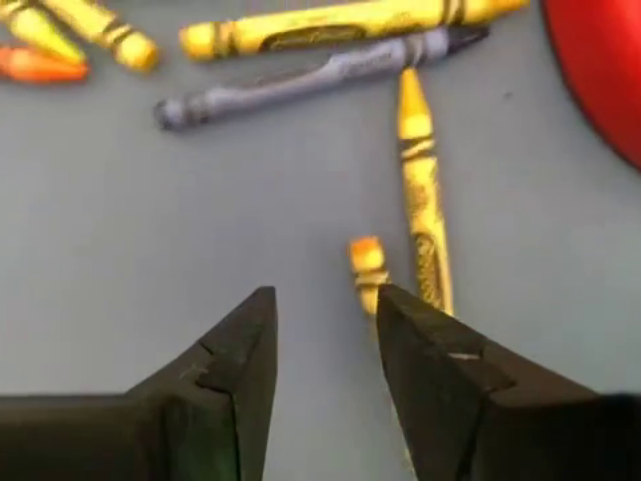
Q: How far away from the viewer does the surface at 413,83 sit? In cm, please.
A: Close to 11.8 centimetres.
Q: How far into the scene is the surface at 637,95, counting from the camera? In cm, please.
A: I'd estimate 11.1 centimetres.
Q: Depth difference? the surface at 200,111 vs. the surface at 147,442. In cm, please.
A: That's about 8.0 centimetres.
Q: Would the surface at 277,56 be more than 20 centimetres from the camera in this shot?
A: No
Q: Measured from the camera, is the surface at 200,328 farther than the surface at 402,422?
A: Yes
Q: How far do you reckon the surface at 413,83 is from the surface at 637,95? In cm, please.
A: Around 5.3 centimetres, point to point.
